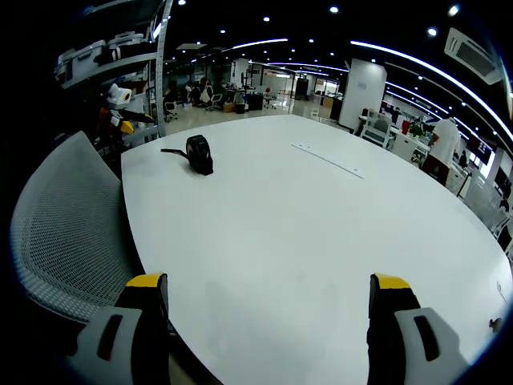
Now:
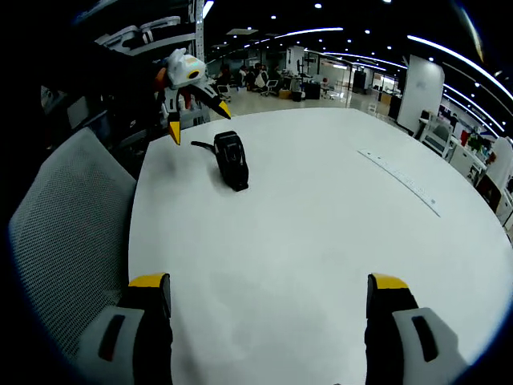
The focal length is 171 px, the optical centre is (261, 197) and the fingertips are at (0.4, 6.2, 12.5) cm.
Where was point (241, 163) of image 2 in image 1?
[207, 156]
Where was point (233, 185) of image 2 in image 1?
[203, 172]
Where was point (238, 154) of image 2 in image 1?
[206, 149]
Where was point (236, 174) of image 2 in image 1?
[205, 163]
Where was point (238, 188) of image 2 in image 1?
[207, 172]
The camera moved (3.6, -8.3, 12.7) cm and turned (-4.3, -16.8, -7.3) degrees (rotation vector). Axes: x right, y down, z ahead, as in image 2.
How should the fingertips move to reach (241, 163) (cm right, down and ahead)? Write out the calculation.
Match in image 1: (207, 156)
Lens distortion: too large to triangulate
Depth: about 28.8 cm
Right of the camera: about -3.4 cm
Down from the camera: about -5.9 cm
From the fingertips = (right, down, depth) - fingertips = (-3.4, -5.9, 28.8) - (0.4, 6.2, 12.5) = (-3.8, -12.1, 16.3) cm
Would closing now pinch that exact spot? no
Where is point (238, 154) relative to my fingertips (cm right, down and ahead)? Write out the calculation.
Match in image 1: (206, 149)
Lens distortion: too large to triangulate
Depth: about 28.1 cm
Right of the camera: about -3.9 cm
Down from the camera: about -7.3 cm
From the fingertips = (right, down, depth) - fingertips = (-3.9, -7.3, 28.1) - (0.4, 6.2, 12.5) = (-4.3, -13.5, 15.6) cm
Would closing now pinch that exact spot? no
